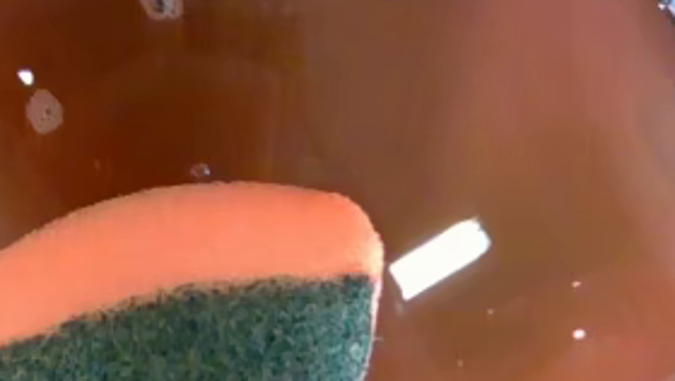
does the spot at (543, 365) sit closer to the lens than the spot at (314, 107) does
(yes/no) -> no
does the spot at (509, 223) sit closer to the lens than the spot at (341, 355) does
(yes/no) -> no
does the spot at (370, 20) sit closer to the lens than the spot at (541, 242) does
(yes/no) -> yes
